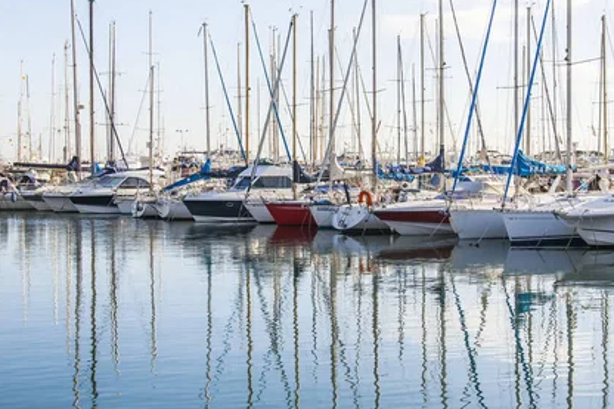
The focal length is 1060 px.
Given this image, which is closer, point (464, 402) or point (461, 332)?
point (464, 402)

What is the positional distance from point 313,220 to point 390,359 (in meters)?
27.5

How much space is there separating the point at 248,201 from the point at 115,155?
26.8 m

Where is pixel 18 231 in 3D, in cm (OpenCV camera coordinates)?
(-1242, 114, 4568)

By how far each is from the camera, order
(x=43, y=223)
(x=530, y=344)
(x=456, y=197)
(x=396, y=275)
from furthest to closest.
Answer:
(x=43, y=223), (x=456, y=197), (x=396, y=275), (x=530, y=344)

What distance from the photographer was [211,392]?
558 inches

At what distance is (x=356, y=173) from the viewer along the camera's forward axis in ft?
159

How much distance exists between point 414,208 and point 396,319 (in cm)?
1758

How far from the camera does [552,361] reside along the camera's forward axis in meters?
16.2

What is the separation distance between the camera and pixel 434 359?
16.3m

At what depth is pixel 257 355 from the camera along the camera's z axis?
1675 cm

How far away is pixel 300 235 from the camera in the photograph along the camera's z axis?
135ft

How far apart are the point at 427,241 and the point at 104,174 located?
88.7ft

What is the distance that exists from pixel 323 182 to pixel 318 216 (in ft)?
13.9

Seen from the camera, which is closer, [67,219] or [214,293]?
[214,293]

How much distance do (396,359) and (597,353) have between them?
10.5 feet

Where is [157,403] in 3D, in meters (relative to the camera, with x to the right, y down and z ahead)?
(-1.90, 2.53, 13.52)

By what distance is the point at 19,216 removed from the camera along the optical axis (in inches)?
2252

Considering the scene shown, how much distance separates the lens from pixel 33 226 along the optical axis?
159ft

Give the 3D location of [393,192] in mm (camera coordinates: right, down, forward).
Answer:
(3389, -464, 41630)

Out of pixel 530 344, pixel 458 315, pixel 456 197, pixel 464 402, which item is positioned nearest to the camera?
pixel 464 402

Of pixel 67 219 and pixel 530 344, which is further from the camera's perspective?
pixel 67 219

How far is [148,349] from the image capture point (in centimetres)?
1724
